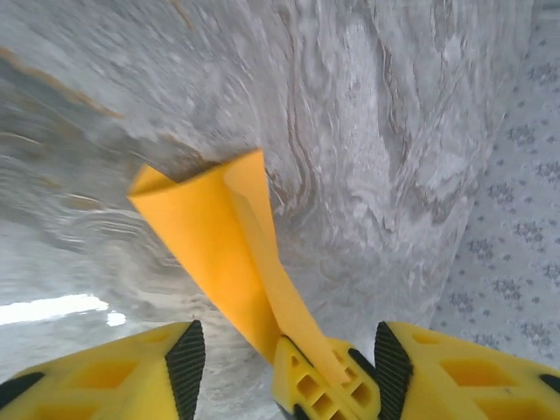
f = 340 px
Prompt: Quick one: depth of the paper plane seen at (219,236)?
Response: about 180 mm

Prompt: Which is farther out, the point at (92,99) or the point at (176,164)?
Response: the point at (176,164)

Prompt: Does the point at (211,22) appear closer to the camera than the point at (431,284) in this picture? Answer yes or no.
Response: yes

Prompt: Which has the larger depth value, the point at (273,264) or the point at (484,146)?
Response: the point at (484,146)

Prompt: The point at (359,375) is how far from the camera?
Response: about 193 mm

